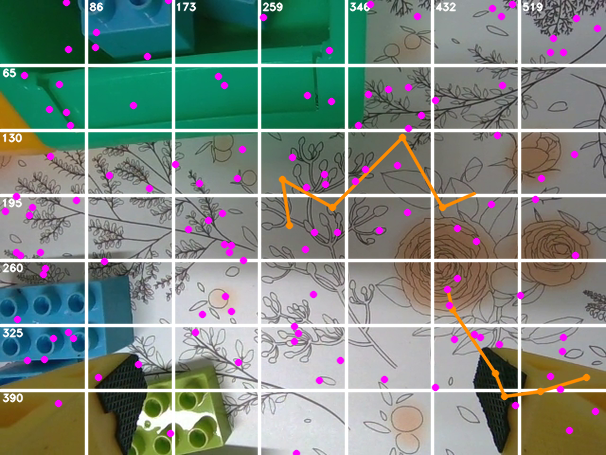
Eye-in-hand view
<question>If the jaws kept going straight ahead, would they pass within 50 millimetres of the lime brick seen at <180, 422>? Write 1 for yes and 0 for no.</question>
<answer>0</answer>
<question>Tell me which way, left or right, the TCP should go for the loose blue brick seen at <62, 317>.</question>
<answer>left</answer>
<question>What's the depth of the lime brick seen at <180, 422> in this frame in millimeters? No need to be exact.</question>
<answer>156</answer>
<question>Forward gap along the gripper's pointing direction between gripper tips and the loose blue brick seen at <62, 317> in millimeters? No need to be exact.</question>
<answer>54</answer>
